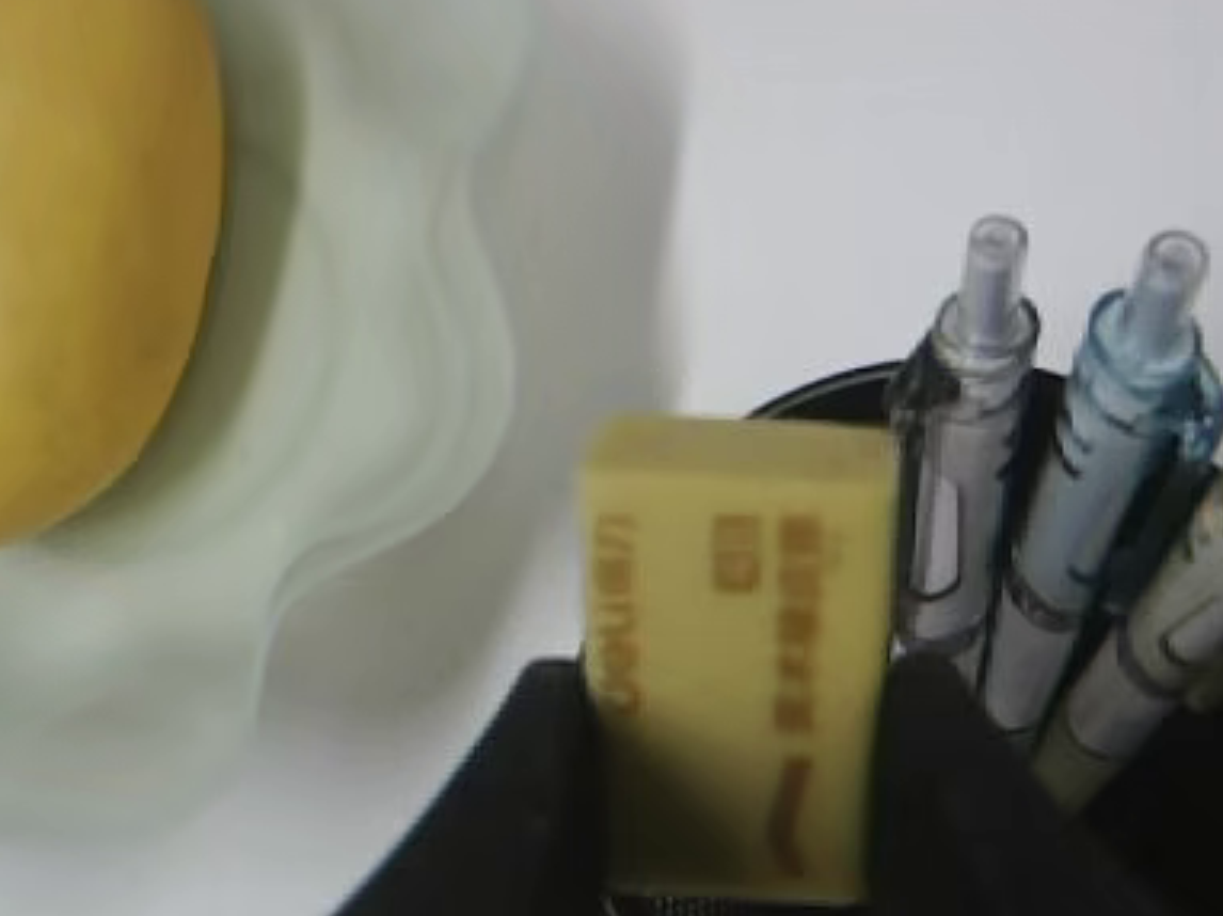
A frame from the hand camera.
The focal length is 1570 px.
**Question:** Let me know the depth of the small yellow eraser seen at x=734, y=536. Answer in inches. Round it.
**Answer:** 4

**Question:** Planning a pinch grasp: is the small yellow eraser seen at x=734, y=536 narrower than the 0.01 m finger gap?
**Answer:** No

